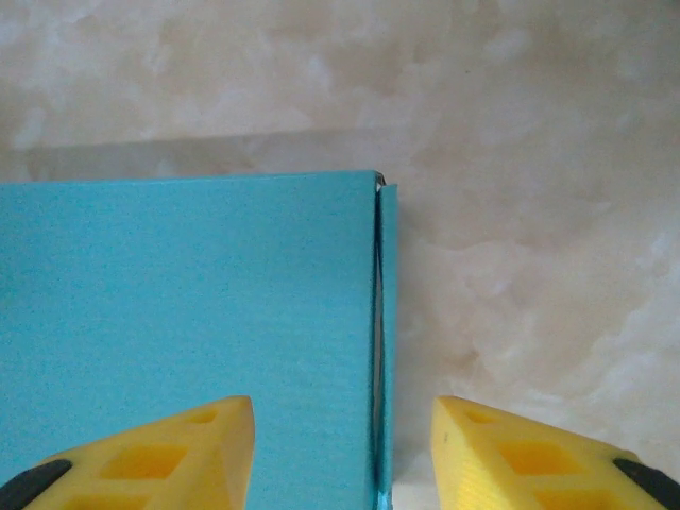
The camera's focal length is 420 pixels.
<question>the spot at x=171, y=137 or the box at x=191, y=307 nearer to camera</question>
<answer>The box at x=191, y=307</answer>
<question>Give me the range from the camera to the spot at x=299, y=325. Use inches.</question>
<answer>5.9 in</answer>
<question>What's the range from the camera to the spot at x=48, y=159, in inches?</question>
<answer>8.5 in</answer>
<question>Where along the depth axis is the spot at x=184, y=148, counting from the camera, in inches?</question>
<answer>7.9 in</answer>
